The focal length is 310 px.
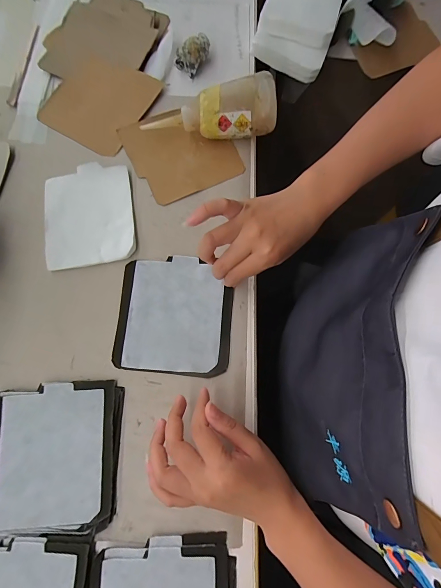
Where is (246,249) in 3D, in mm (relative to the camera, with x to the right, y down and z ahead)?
(26, -44, 299)

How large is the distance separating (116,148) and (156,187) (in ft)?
0.260

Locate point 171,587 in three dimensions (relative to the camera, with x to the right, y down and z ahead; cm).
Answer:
(-4.6, 27.6, 28.7)

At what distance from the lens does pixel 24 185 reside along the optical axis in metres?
0.390

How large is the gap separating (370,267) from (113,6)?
532 mm

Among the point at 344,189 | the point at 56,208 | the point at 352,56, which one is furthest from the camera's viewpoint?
the point at 352,56

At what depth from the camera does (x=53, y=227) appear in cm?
37.3

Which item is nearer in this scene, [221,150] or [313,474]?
[313,474]

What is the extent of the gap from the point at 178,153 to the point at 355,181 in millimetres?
224

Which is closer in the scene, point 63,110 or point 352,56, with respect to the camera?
point 63,110

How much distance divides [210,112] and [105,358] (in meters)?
0.315

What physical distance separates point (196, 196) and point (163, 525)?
0.369 metres

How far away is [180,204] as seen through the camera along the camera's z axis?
0.391 meters

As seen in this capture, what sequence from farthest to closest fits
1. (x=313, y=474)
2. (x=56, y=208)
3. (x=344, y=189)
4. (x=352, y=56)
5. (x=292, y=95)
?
(x=292, y=95) > (x=352, y=56) > (x=56, y=208) > (x=344, y=189) > (x=313, y=474)

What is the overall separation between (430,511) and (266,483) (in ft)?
0.429

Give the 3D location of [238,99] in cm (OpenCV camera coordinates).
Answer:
(2.2, -23.3, 36.6)

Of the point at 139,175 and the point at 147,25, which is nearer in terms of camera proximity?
the point at 139,175

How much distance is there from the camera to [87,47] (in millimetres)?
436

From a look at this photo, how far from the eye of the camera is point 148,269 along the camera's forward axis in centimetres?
37.0

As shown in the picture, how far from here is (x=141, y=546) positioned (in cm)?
29.9

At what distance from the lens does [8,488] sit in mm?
310

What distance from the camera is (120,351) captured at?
348 millimetres

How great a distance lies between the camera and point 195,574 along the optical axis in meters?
0.290
